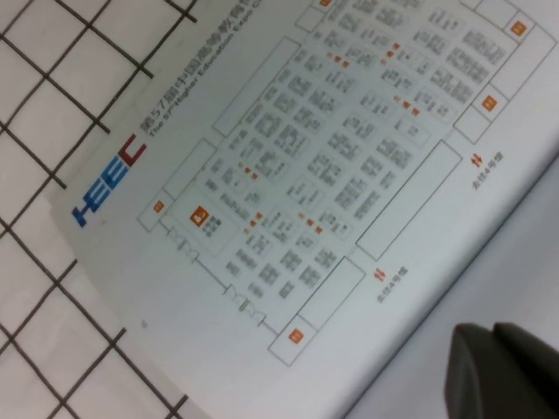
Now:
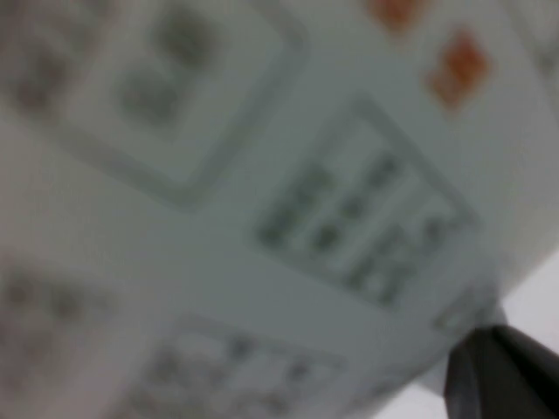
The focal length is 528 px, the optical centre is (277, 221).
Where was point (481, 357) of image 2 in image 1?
on the gripper
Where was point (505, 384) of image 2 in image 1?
on the gripper
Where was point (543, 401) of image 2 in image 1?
on the gripper
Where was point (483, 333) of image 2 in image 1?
on the gripper
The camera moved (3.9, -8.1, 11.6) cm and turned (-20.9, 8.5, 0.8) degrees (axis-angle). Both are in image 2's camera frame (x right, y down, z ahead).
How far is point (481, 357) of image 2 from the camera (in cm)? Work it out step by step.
In image 1: it moves with the camera, so can't triangulate
Depth: about 9.9 cm
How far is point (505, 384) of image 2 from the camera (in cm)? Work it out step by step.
In image 1: it moves with the camera, so can't triangulate
Depth: about 8.9 cm
